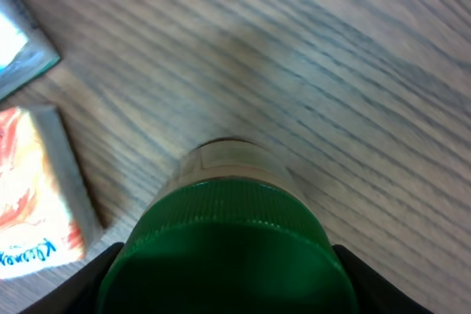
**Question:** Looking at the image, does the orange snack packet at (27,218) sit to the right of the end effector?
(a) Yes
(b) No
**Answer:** b

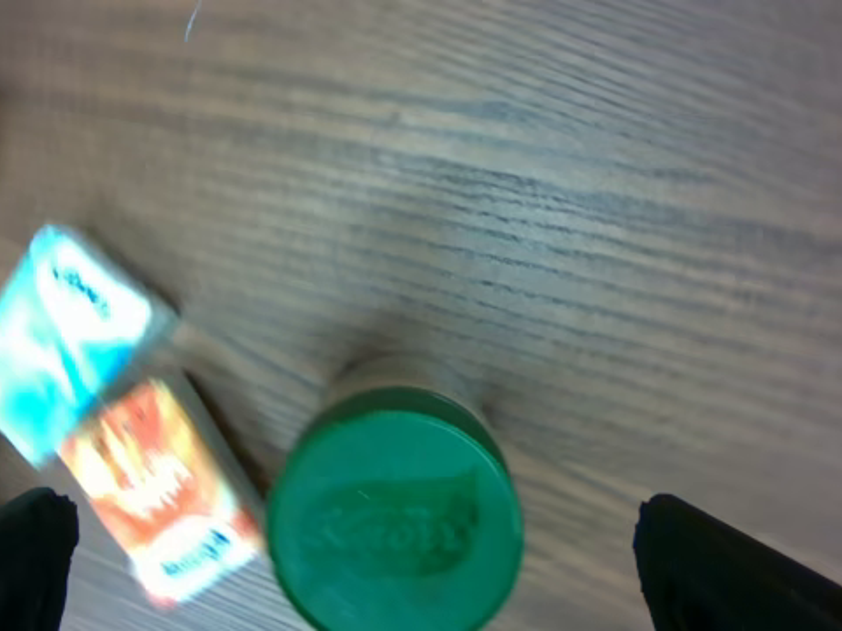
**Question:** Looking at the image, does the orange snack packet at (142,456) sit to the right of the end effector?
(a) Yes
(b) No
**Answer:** b

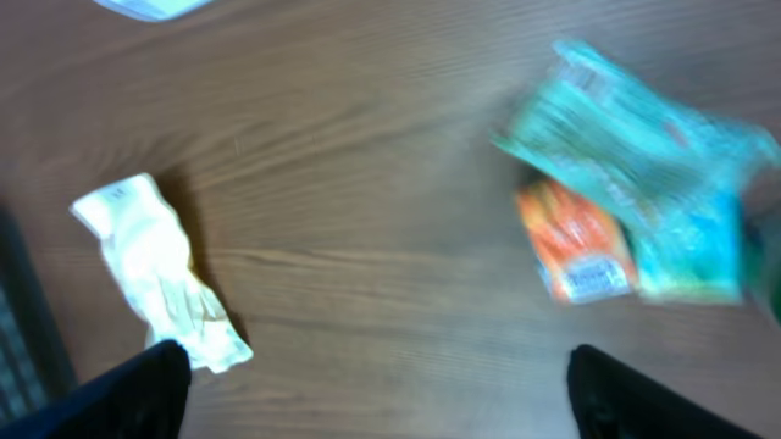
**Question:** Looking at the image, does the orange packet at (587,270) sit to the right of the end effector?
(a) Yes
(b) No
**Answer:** a

